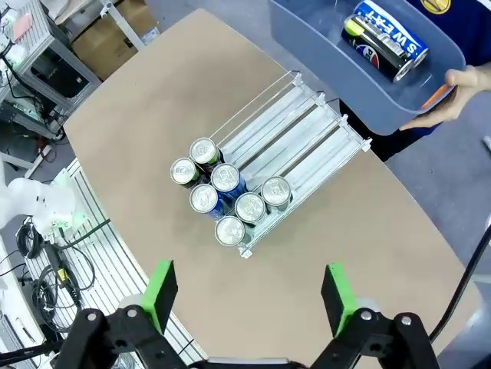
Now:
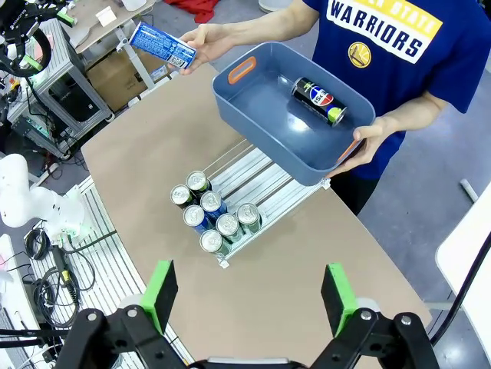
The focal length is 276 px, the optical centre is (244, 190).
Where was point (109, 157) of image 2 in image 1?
[95, 131]
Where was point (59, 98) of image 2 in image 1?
[45, 76]
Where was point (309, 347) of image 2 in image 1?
hidden
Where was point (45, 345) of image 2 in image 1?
[51, 353]
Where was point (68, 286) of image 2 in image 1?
[66, 286]
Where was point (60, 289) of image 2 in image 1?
[59, 289]
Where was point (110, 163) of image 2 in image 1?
[97, 138]
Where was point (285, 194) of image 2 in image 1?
[318, 158]
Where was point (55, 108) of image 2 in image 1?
[41, 88]
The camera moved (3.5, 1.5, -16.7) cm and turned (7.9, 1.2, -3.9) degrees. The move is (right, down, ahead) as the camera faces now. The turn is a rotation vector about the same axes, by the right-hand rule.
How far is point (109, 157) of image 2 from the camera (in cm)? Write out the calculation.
Same point in image 1: (95, 131)
Lens distortion: too large to triangulate
Depth ≈ 90.1 cm
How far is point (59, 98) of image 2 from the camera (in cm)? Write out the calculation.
Same point in image 1: (45, 76)
Lens distortion: too large to triangulate
Depth ≈ 193.2 cm
